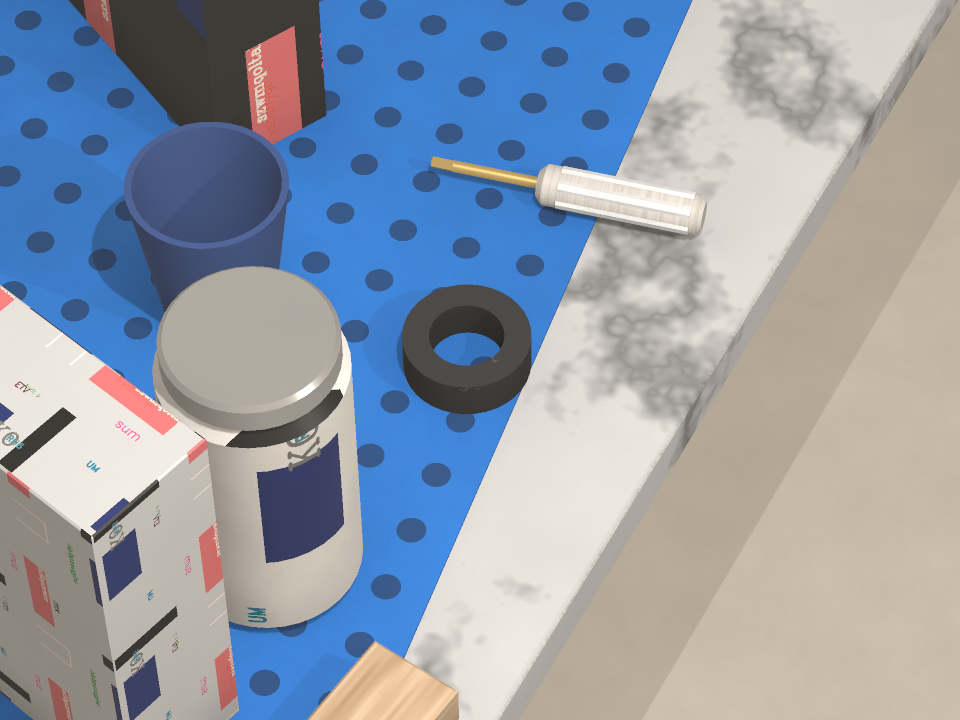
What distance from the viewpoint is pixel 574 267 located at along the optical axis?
5.102ft

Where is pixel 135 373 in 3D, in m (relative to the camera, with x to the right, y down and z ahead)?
(-0.147, 0.006, 1.523)

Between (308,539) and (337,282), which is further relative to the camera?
(337,282)

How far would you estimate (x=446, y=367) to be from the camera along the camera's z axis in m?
1.499

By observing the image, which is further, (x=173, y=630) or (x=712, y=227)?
(x=712, y=227)

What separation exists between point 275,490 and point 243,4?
255mm

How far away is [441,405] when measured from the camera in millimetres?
1507

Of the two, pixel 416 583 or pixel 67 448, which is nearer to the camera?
pixel 67 448

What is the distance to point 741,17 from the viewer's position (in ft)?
5.394

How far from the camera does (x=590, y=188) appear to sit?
1557 mm

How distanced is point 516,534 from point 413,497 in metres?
0.046

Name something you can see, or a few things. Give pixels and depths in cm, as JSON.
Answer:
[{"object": "screwdriver", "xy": [601, 195], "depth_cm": 155.6}, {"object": "jar", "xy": [269, 436], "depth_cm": 133.8}]

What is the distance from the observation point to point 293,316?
135.0 centimetres

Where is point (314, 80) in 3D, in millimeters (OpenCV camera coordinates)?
(-74, -124, 1584)

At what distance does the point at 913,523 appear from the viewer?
7.377ft

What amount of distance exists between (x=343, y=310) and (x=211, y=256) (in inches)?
3.74

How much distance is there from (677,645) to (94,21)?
717 mm

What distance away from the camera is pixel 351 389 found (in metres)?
1.366
